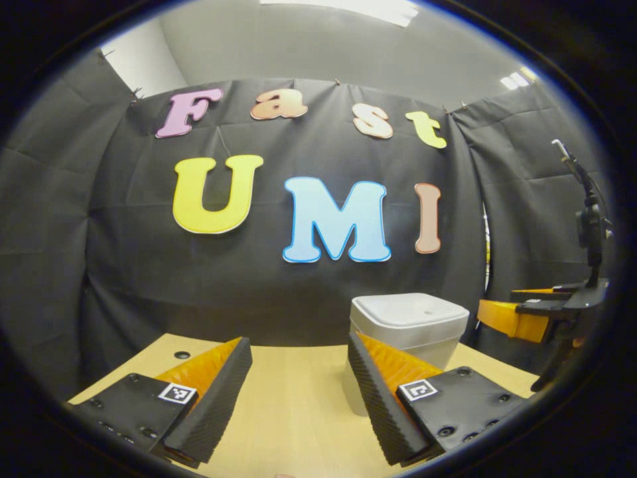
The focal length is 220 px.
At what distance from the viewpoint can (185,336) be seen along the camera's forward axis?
631mm

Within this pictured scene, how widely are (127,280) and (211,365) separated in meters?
0.88

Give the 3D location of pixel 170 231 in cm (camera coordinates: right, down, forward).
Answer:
(-54.2, -3.6, 64.7)

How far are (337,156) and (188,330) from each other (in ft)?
3.27

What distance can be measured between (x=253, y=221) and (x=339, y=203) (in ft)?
1.08

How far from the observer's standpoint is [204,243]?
26.33 inches

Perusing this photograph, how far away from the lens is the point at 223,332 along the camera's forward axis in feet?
2.16

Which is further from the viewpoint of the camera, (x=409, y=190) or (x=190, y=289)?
(x=409, y=190)

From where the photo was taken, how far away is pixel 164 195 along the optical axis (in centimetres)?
65.4

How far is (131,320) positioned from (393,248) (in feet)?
3.84

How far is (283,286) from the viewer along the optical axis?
0.71 meters

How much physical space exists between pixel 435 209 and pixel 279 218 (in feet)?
2.35

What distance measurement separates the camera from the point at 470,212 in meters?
0.95

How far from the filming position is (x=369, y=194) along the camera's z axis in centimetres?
79.4

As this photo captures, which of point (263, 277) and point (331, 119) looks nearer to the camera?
point (263, 277)

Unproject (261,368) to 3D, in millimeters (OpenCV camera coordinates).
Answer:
(-162, 451, 519)

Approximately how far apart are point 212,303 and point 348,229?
0.58 m

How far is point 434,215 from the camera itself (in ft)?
2.90

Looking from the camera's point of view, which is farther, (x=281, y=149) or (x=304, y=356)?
(x=281, y=149)

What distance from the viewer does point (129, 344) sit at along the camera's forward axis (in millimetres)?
555

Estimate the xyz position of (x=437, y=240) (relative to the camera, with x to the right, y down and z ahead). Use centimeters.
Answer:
(55.5, 0.5, 87.7)
